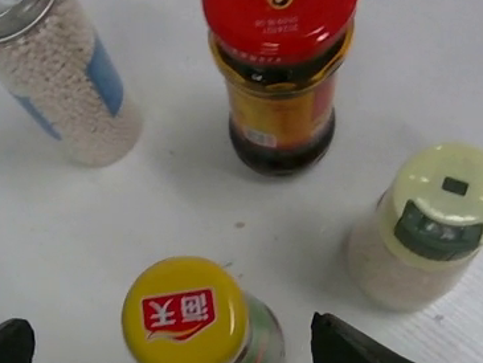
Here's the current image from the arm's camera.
My fingers vs the yellow-capped bottle at (191, 326): how far apart, left to right?
0.6 cm right

Report the depth value at the yellow-capped bottle at (191, 326).
A) 19.9 cm
B) 12.9 cm
B

